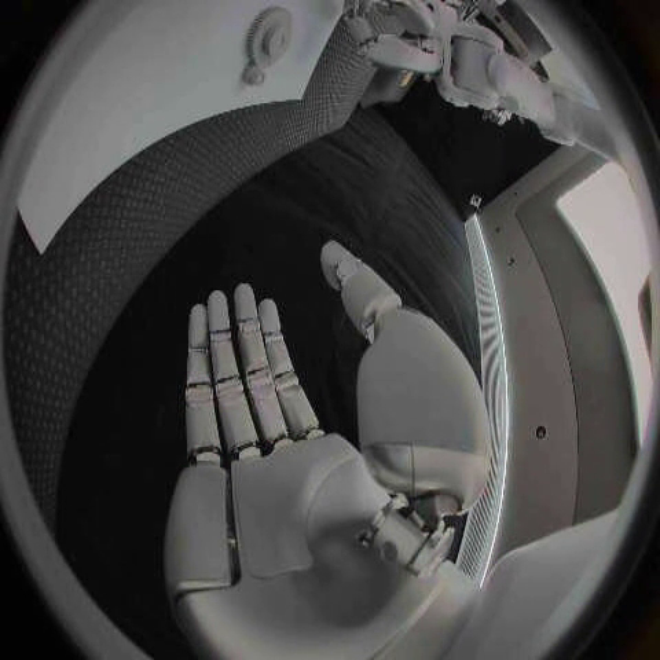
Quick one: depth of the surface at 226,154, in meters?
approximately 0.192 meters

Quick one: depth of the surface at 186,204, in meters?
approximately 0.182 meters

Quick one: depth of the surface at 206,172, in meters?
approximately 0.182 meters

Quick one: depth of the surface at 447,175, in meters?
approximately 1.834 meters

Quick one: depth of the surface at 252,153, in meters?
approximately 0.245 meters

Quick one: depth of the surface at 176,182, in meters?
approximately 0.144 meters

